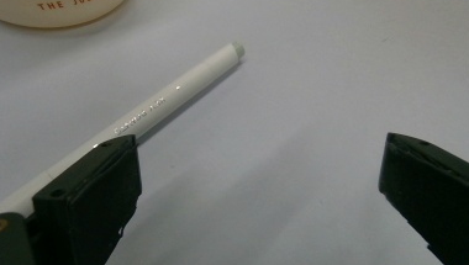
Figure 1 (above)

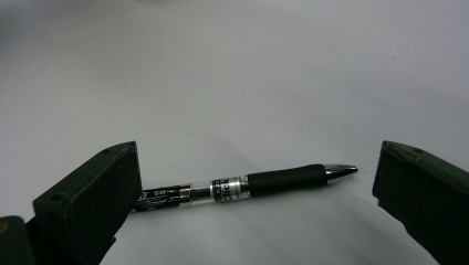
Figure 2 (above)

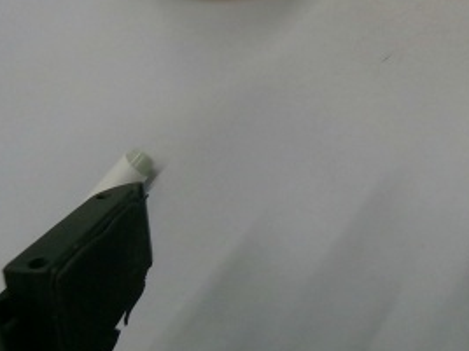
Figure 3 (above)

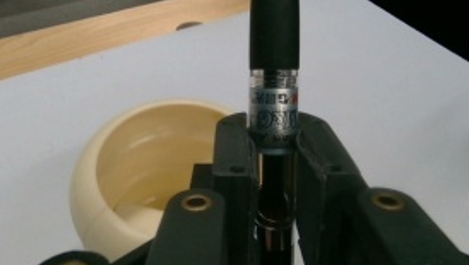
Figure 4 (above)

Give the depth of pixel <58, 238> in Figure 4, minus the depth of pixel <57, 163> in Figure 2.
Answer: 8.1 centimetres
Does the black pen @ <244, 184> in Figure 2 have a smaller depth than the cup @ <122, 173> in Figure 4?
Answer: yes
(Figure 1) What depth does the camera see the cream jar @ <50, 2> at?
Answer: about 14.2 centimetres
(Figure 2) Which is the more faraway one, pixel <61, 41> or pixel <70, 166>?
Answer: pixel <61, 41>
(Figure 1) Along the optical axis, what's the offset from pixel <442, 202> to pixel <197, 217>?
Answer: about 4.8 centimetres
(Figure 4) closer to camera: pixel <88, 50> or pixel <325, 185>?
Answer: pixel <325, 185>
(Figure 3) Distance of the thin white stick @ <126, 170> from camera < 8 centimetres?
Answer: no
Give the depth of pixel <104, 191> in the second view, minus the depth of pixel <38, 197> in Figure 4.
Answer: -18.8 centimetres
